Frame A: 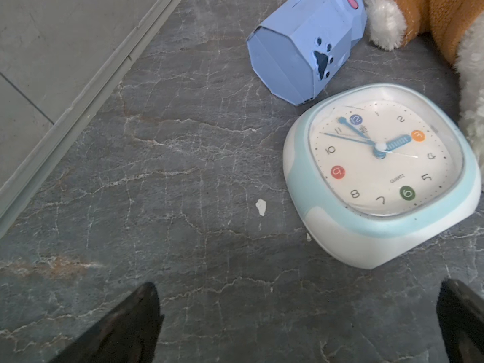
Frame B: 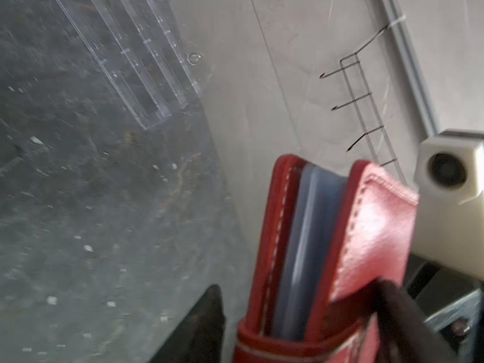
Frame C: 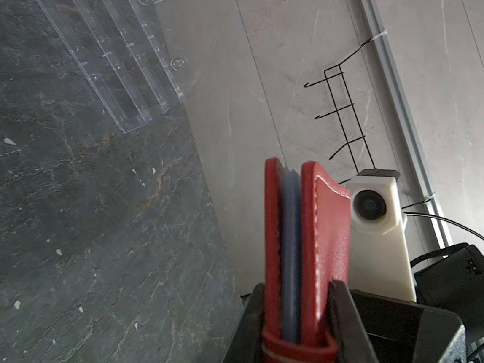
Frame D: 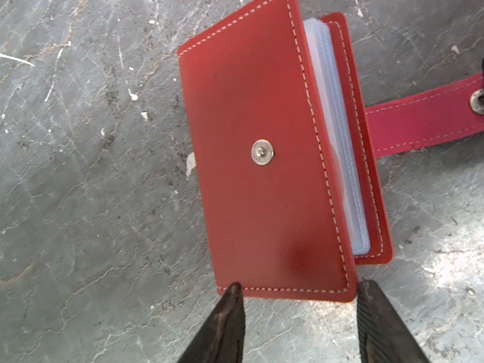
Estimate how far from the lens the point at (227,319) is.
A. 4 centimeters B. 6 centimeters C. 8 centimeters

C

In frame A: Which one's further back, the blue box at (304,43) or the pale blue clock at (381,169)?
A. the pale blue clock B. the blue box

B

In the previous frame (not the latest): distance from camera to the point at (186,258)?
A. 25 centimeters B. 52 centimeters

B

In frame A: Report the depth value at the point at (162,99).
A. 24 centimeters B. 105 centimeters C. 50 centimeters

A

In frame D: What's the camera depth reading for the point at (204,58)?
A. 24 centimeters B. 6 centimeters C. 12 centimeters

C

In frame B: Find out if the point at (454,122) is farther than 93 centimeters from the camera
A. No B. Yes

A

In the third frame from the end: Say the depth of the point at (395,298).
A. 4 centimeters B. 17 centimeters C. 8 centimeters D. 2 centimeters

C

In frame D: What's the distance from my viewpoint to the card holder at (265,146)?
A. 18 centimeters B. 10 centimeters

B

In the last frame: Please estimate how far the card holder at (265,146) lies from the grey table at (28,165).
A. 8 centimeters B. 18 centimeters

B

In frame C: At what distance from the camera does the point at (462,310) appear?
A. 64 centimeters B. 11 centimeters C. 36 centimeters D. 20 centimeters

D

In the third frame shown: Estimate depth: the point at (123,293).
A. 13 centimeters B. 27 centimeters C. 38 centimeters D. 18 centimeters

C

